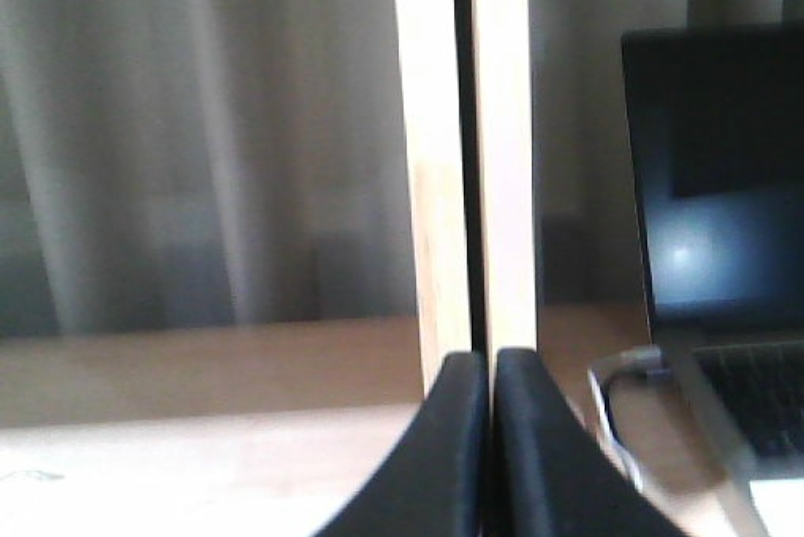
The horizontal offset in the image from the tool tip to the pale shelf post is 1 centimeter to the right.
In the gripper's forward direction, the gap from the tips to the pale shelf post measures 16 centimeters.
